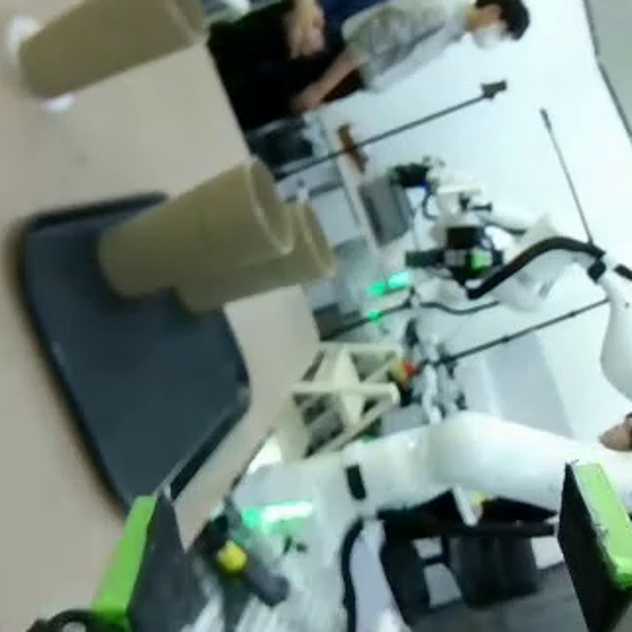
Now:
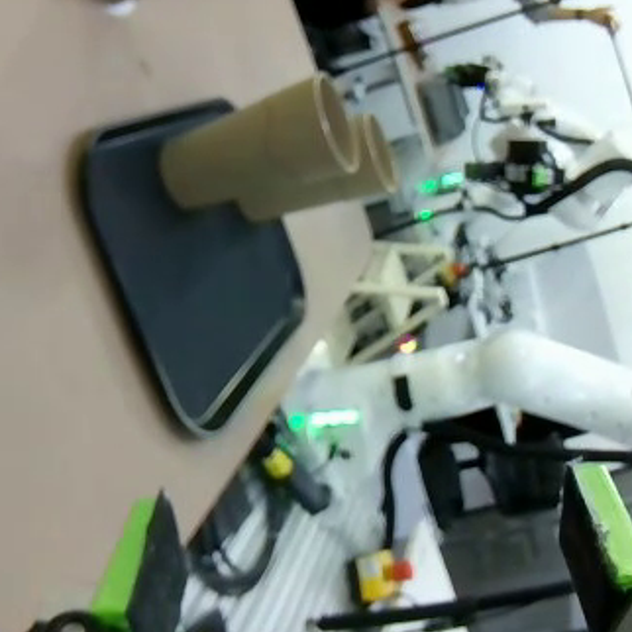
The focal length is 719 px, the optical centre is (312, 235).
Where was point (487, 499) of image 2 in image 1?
[453, 593]
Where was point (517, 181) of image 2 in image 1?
[456, 266]
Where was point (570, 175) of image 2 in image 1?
[508, 257]
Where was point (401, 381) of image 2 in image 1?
[353, 471]
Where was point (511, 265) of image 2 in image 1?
[462, 360]
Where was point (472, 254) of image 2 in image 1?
[423, 351]
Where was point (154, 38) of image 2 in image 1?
[91, 133]
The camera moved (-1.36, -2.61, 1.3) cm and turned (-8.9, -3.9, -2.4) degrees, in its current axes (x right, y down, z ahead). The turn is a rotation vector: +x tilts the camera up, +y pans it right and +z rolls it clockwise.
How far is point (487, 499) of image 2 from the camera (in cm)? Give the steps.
Same point in image 1: (453, 593)
Lens distortion: too large to triangulate
Depth by eye ≈ 368.7 cm
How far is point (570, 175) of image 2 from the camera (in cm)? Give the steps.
Same point in image 1: (508, 257)
Lens distortion: too large to triangulate
Depth by eye ≈ 106.4 cm
